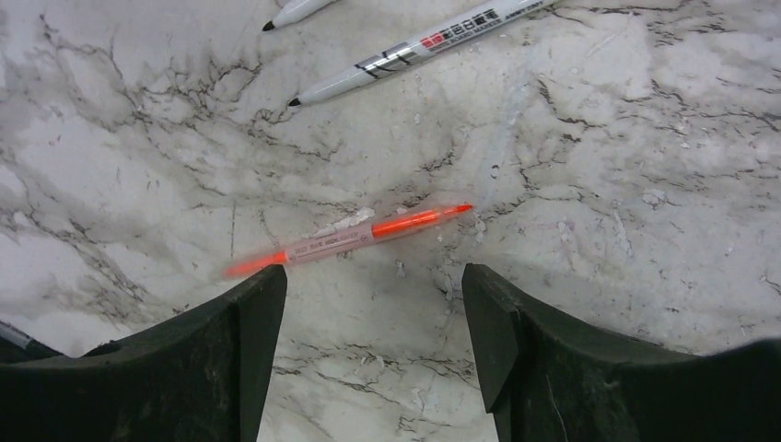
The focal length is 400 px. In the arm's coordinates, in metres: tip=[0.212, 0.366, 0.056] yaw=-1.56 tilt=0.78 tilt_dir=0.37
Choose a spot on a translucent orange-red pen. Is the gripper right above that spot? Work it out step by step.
Translucent orange-red pen: pixel (349, 235)
Where the gripper would land: (406, 250)
Error right in the picture ≈ -0.028 m
Error up in the picture ≈ 0.006 m
Picture right, in the arm's axes = (cos(yaw), sin(yaw)) = (cos(-1.56), sin(-1.56)) = (0.011, -1.000)
Picture up, in the arm's axes = (-sin(yaw), cos(yaw)) = (1.000, 0.011)
Move = error right × picture right + error up × picture up = -0.028 × (0.011, -1.000) + 0.006 × (1.000, 0.011) = (0.006, 0.028) m
Target = tip + move = (0.212, 0.366) + (0.006, 0.028) = (0.218, 0.394) m
Distance to move = √(0.006² + 0.028²) = 0.029 m
Lined up (within 0.02 m)? 0.029 ≥ 0.02, so no
